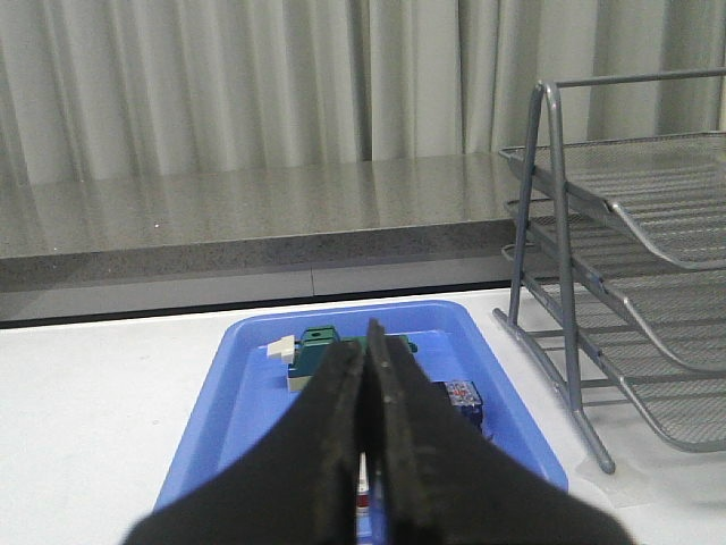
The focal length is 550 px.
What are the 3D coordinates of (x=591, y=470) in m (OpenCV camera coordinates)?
(0.164, 0.161, 0.405)

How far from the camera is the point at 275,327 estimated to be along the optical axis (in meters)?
0.621

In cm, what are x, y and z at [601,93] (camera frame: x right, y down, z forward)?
(56.8, -36.7, 133.9)

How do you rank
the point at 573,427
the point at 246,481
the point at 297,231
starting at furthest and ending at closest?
the point at 297,231
the point at 573,427
the point at 246,481

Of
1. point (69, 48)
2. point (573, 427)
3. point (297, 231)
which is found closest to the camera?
point (573, 427)

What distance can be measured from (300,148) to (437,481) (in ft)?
4.239

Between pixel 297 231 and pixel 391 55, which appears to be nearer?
pixel 297 231

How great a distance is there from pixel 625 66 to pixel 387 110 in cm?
56.3

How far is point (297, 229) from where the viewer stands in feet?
2.421

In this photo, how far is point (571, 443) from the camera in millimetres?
434

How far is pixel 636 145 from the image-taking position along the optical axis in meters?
0.659

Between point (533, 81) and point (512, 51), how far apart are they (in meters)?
0.106

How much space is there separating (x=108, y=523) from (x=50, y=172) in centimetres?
110.9

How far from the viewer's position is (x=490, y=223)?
2.361 ft

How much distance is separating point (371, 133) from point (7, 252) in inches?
32.55

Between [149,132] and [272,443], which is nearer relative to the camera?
[272,443]

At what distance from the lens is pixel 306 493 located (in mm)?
65

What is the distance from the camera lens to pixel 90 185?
123.7cm

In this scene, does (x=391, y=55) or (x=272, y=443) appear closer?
(x=272, y=443)

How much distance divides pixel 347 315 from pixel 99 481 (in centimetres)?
28.8

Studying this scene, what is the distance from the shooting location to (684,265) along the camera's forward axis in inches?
13.37

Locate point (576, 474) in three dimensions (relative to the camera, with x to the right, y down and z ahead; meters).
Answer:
(0.153, 0.162, 0.402)

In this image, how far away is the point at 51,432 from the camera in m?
0.500
